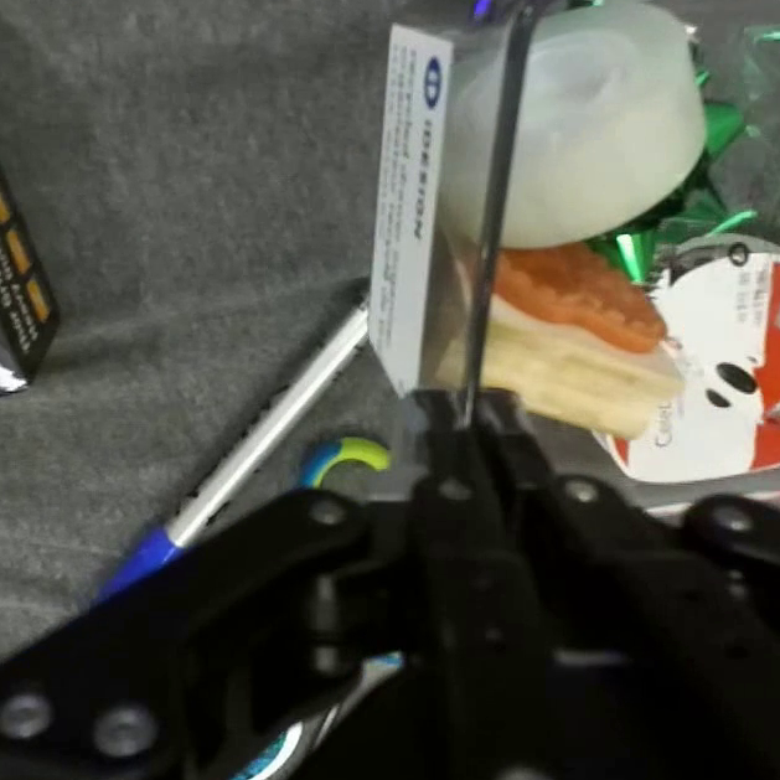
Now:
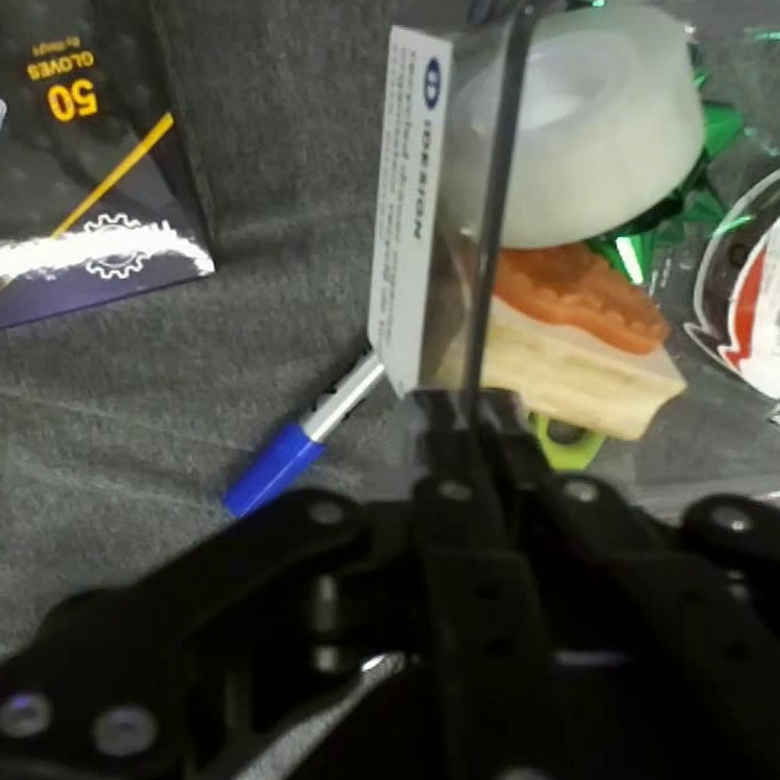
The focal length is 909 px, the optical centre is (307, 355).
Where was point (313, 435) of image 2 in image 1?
[177, 541]
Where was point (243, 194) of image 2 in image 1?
[87, 297]
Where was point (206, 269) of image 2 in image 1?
[14, 385]
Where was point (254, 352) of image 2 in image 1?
[113, 456]
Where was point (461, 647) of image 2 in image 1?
on the gripper
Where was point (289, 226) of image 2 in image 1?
[137, 328]
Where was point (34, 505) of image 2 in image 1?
out of view
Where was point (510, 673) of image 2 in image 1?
on the gripper
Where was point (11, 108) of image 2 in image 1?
out of view
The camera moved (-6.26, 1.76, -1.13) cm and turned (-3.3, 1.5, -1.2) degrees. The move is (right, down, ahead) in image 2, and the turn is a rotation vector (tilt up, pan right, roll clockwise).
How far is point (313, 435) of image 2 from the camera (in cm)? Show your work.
Same point in image 1: (177, 541)
Lens distortion: small
Without the rotation = (177, 541) rotated by (3.3, -1.5, 1.2) degrees = (151, 485)
Shift in x = 151 - 313 = -162 px
Pixels from centre = 151 - 307 = -156 px
Depth = (focal length * move right - pixels from centre * move ahead) / shift = (909 * (-6.26) - (-156) * (-1.13)) / (-162) = (-5690.34 - 176.28) / (-162) = -5866.62 / (-162) = 36.2 cm
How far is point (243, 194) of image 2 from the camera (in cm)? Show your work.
Same point in image 1: (87, 297)
Lens distortion: small
Without the rotation = (87, 297) rotated by (3.3, -1.5, 1.2) degrees = (62, 239)
Shift in x = 62 - 243 = -181 px
Pixels from centre = 62 - 307 = -245 px
Depth = (focal length * move right - pixels from centre * move ahead) / shift = (909 * (-6.26) - (-245) * (-1.13)) / (-181) = (-5690.34 - 276.85) / (-181) = -5967.19 / (-181) = 33.0 cm
